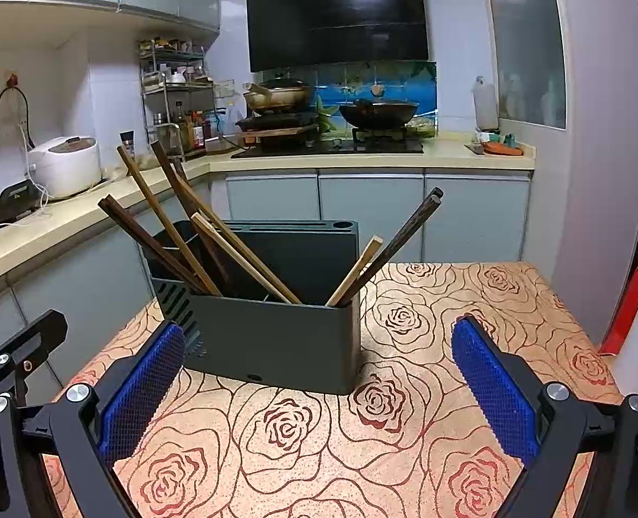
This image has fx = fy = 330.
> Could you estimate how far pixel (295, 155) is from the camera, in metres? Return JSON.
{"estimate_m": 1.175}
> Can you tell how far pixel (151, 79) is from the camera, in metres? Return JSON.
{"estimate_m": 1.199}
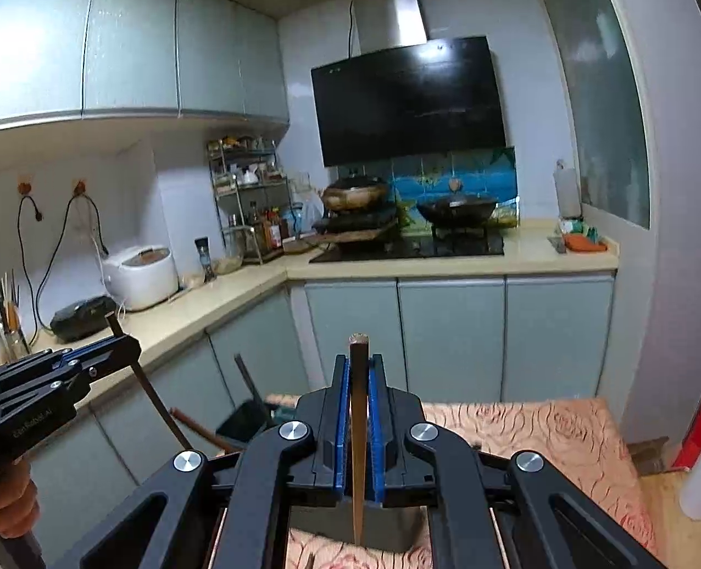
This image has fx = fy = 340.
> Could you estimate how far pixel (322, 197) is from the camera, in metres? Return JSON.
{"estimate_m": 1.362}
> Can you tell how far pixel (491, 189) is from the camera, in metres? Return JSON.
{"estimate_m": 1.410}
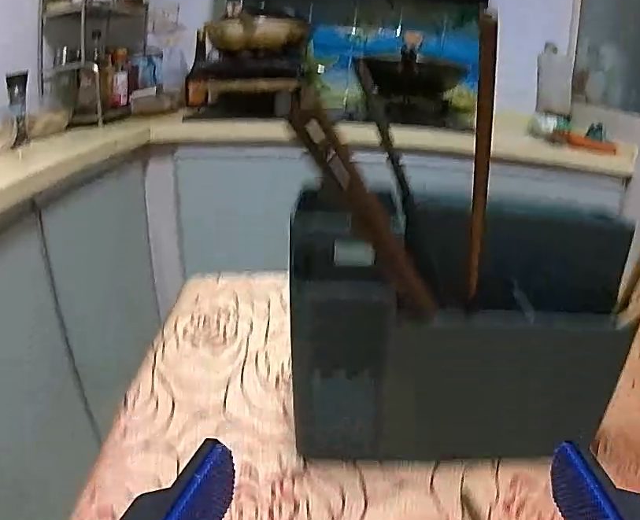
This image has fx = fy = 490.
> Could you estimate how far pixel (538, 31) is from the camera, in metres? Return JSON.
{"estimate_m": 1.401}
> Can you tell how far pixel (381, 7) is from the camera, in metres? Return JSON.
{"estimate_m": 1.438}
